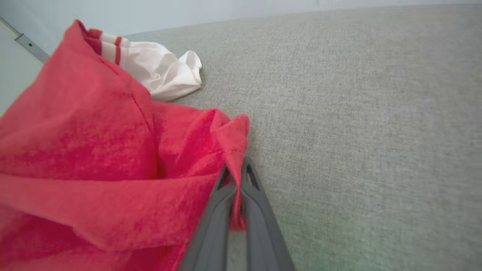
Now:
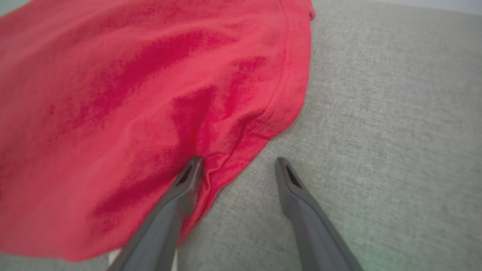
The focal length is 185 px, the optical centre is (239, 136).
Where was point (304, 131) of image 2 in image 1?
[256, 128]
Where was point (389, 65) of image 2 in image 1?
[321, 65]
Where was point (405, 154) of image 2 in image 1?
[333, 131]
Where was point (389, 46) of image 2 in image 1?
[323, 50]
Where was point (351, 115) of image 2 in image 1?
[291, 109]
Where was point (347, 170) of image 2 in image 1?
[289, 150]
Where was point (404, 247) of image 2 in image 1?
[334, 198]
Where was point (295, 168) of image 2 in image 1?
[250, 156]
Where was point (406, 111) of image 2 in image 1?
[333, 99]
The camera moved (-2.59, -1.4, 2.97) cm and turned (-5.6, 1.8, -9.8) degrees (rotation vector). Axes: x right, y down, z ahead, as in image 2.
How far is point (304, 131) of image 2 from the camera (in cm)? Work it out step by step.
Match in image 1: (256, 128)
Lens distortion: small
Corrected for the turn = (256, 128) rotated by (5.6, -1.8, 9.8) degrees = (253, 112)
Parallax in x = 253 - 304 = -51 px
Pixels from centre = 253 - 239 = 14 px
Depth = (focal length * move right - pixels from centre * move ahead) / parallax = (185 * (-2.59) - 14 * 2.97) / (-51) = (-479.15 - 41.58) / (-51) = -520.73 / (-51) = 10.2 cm
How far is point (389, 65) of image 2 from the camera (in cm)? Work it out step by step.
Match in image 1: (321, 65)
Lens distortion: small
Corrected for the turn = (321, 65) rotated by (5.6, -1.8, 9.8) degrees = (330, 60)
Parallax in x = 330 - 389 = -59 px
Pixels from centre = 330 - 239 = 91 px
Depth = (focal length * move right - pixels from centre * move ahead) / parallax = (185 * (-2.59) - 91 * 2.97) / (-59) = (-479.15 - 270.27) / (-59) = -749.42 / (-59) = 12.7 cm
